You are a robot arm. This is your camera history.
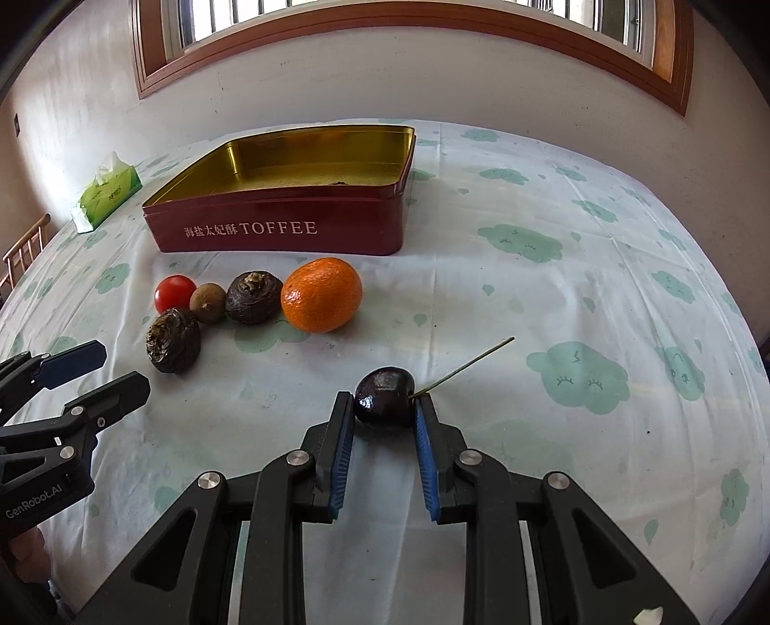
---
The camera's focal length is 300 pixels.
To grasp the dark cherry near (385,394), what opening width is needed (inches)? 0.9 inches.
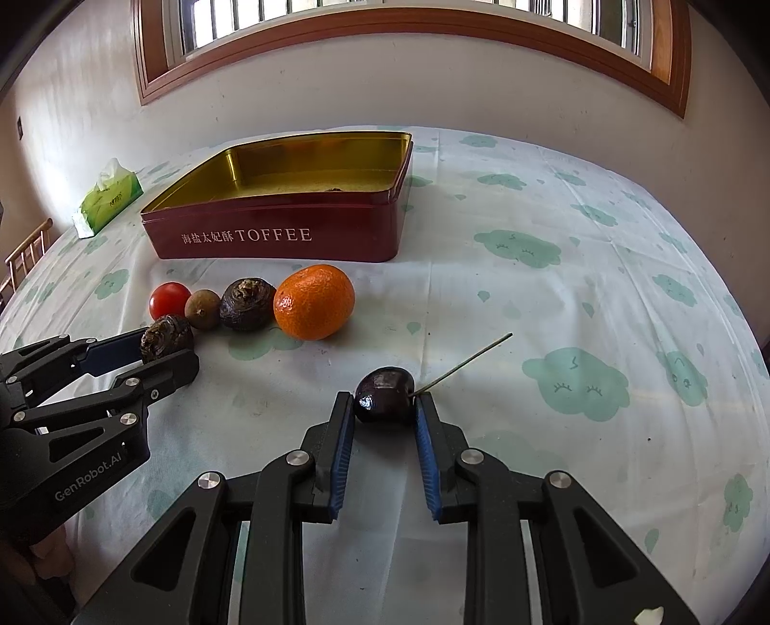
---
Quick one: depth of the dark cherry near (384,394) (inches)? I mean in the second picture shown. 4.4 inches.
